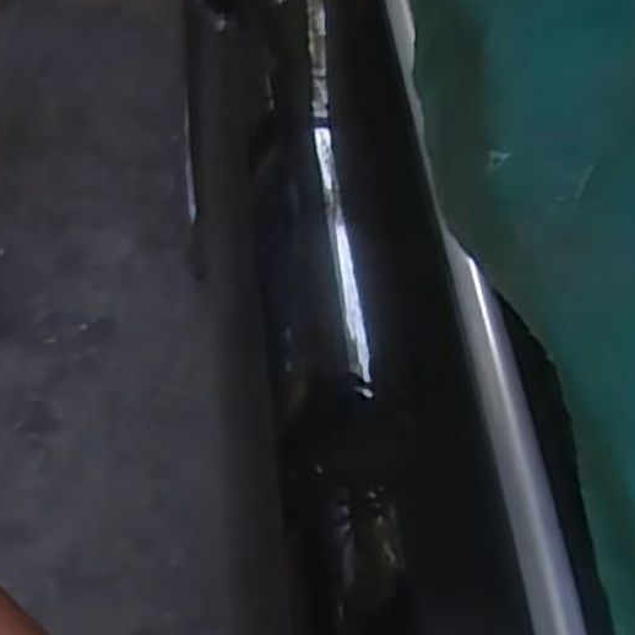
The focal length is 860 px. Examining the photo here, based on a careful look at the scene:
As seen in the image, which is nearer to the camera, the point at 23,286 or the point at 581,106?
the point at 581,106

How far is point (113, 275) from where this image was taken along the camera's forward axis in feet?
5.273

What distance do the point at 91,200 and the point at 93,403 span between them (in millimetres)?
470

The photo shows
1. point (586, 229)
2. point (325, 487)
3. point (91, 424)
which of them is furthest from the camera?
point (325, 487)

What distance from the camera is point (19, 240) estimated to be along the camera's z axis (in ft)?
5.404

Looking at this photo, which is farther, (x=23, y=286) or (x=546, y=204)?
(x=23, y=286)

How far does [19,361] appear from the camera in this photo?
1.538 metres

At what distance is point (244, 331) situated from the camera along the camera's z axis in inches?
60.39

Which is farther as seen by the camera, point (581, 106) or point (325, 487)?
point (325, 487)

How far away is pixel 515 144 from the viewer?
1.128 ft

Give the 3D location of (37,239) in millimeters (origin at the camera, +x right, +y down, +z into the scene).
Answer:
(-561, -156, 1651)

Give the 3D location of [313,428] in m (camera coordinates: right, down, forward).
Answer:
(-0.018, 0.216, 1.759)

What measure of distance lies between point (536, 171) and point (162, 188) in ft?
4.713

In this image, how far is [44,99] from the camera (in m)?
1.858

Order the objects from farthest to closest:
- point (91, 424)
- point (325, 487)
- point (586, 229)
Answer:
point (325, 487) → point (91, 424) → point (586, 229)

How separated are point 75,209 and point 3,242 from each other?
16.8 centimetres

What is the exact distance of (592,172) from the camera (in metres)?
0.319

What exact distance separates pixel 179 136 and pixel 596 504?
5.228 ft

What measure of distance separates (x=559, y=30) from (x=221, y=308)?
1.223 metres

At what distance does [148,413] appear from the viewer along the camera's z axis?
4.937 feet

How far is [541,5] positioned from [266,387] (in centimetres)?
120.6

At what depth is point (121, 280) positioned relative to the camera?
1.604 m

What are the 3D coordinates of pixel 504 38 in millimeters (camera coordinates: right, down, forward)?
(75, -115, 364)
